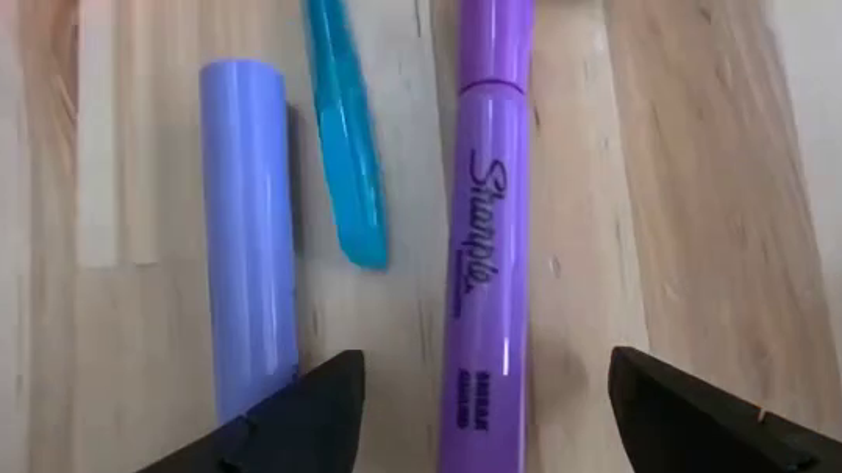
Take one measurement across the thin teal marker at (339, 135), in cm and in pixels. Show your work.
Physical span: about 1.2 cm
Opposite edges: (318, 138), (374, 131)
Span in pixels = sqrt((374 - 318)^2 + (138 - 131)^2) = 56 px
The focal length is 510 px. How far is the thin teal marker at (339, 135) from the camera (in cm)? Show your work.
Distance from the camera = focal length * physical span / span in pixels = 510 * 1.2 / 56 = 10.9 cm
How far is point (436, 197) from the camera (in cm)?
11.6
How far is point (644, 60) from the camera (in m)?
0.122
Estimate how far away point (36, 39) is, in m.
0.120
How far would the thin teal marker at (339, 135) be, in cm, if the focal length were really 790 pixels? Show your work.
Distance from the camera = focal length * physical span / span in pixels = 790 * 1.2 / 56 = 16.9 cm
